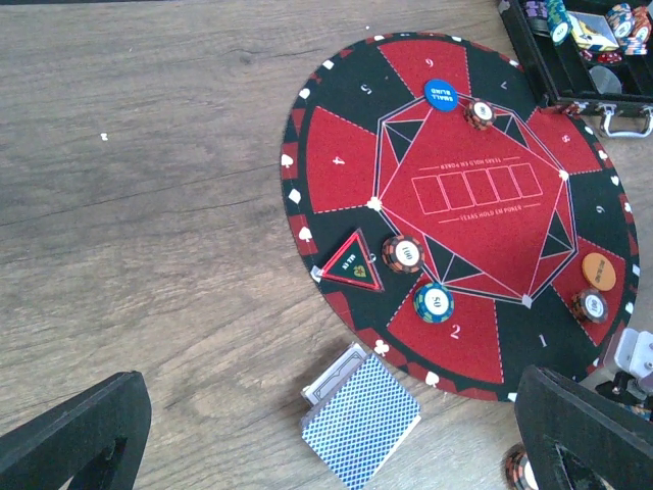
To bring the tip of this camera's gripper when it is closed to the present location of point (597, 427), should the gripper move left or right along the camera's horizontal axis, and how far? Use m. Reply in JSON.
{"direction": "right", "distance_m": 0.045}

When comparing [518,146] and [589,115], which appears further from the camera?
[589,115]

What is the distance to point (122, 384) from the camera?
86 millimetres

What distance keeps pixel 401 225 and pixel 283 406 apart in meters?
0.221

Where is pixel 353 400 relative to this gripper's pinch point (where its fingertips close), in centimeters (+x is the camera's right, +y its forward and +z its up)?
(1.8, 22.8, -8.9)

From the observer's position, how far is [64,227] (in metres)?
0.342

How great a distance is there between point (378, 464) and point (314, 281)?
0.167 metres

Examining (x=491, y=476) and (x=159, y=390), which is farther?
(x=491, y=476)

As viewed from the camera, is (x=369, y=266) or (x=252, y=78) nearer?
(x=369, y=266)

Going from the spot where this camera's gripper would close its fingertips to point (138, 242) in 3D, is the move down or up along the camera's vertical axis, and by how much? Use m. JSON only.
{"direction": "up", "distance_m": 0.040}

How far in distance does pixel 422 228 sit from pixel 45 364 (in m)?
0.369

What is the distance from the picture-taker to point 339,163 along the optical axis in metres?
0.441

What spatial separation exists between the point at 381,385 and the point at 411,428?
0.163 ft

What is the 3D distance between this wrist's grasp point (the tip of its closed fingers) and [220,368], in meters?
0.271

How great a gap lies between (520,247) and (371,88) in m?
0.264

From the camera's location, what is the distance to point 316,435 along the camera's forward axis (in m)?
0.307

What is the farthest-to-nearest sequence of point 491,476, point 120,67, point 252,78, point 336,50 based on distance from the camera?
point 336,50
point 252,78
point 120,67
point 491,476

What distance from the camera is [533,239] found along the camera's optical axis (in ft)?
1.589

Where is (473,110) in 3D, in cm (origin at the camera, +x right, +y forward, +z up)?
(18.3, 50.9, 17.6)

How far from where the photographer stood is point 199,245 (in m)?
0.370

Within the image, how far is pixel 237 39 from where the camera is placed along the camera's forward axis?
0.461 meters

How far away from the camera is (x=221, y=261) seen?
1.215 ft

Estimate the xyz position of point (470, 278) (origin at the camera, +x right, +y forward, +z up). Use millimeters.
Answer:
(155, 441, -33)

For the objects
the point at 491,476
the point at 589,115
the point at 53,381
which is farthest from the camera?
the point at 589,115

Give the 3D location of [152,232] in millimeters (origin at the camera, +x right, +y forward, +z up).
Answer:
(-162, 362, 15)

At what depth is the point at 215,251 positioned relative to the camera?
0.372 m

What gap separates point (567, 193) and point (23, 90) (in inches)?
24.73
